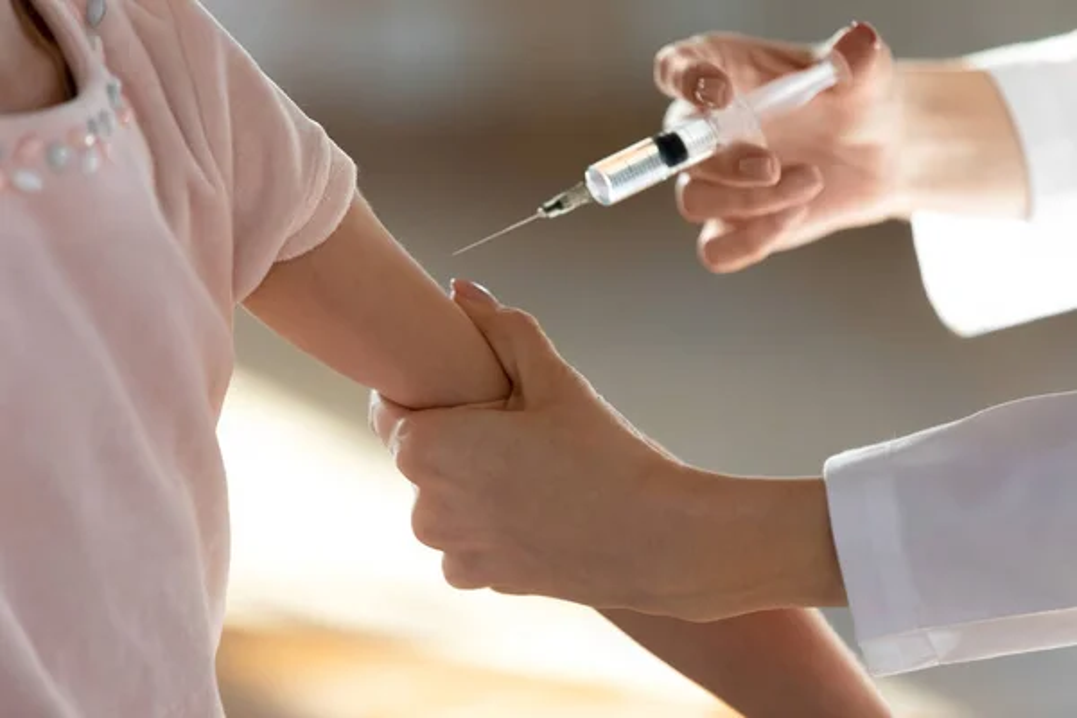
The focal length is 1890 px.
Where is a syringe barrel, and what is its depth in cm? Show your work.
Location: (670, 153)
Edge pixels: (587, 189), (754, 113)
Span in pixels = √((754 − 587)² + (189 − 113)²) = 183 px
Real span ≈ 6.6 cm
Depth = focal length × real span / span in pixels = 1890 × 6.6 / 183 = 68.2 cm
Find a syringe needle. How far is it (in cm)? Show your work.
Location: (499, 234)
Edge pixels: (453, 255), (542, 214)
Span in pixels = √((542 − 453)² + (255 − 214)²) = 98 px
Real span ≈ 3.7 cm
Depth = focal length × real span / span in pixels = 1890 × 3.7 / 98 = 71.4 cm
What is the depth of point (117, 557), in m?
0.486
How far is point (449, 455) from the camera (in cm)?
60.5
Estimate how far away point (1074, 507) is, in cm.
54.1
